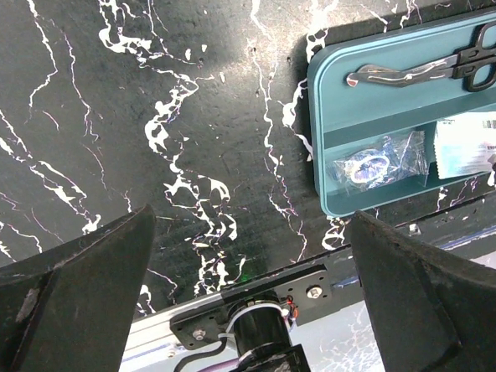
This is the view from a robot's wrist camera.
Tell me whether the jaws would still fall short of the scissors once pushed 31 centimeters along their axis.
No.
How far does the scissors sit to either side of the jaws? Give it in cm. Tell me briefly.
Maybe 17.4 centimeters to the right.
